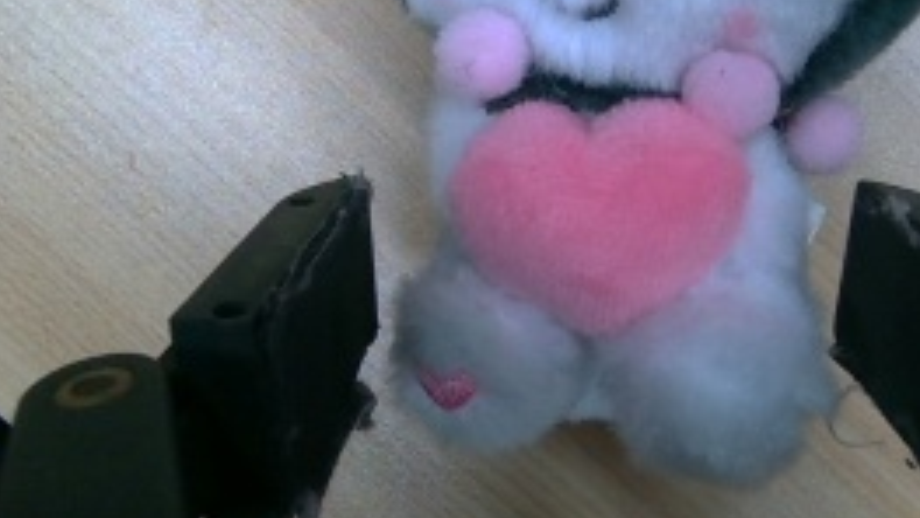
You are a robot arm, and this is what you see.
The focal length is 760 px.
<question>If the pink heart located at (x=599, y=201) gets towed away from the middle of the image, which side goes last, left or right?</question>
<answer>Left.</answer>
<question>Measured horizontally, which side edge of the photo is a shorter distance from the pink heart: left or right?</question>
<answer>Right.</answer>
